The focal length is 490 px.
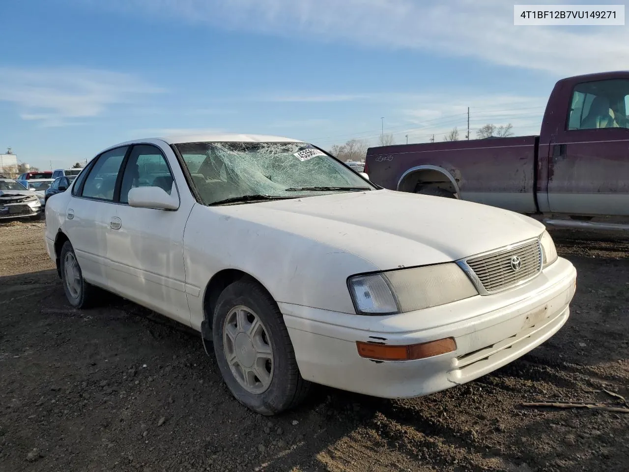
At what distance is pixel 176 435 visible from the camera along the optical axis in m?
2.64

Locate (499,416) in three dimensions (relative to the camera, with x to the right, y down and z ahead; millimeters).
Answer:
(988, 962, 2631)

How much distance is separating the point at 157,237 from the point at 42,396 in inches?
48.4

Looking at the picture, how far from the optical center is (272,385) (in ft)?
8.57

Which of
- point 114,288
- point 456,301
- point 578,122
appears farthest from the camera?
point 578,122

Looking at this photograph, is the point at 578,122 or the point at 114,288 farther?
the point at 578,122

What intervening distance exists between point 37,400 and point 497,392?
2818 millimetres

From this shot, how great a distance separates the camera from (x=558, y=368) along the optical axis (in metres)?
3.13

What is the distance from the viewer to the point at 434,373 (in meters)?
2.21

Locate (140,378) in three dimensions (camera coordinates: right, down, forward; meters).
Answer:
(-1.18, 0.96, 3.33)

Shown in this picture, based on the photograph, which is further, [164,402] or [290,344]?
[164,402]

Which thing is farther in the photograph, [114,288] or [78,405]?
[114,288]

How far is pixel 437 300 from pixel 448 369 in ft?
1.03

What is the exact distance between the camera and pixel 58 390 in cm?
321

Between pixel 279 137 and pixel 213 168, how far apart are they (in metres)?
1.03

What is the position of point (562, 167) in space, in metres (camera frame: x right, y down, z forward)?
(2.92, -0.80, 5.80)

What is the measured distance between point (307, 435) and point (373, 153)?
17.8ft

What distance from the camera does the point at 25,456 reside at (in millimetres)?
2516

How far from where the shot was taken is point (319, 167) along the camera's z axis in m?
4.09

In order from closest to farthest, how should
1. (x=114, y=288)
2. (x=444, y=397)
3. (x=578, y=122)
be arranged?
(x=444, y=397), (x=114, y=288), (x=578, y=122)

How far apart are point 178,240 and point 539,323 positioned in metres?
2.20

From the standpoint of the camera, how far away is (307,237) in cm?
248

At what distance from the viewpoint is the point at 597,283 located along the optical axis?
16.0 ft
